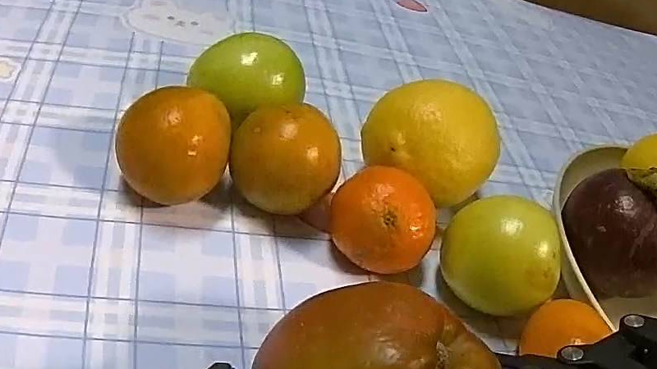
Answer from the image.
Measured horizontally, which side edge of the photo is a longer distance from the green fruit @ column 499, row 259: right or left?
left

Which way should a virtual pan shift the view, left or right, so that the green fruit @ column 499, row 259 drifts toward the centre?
right

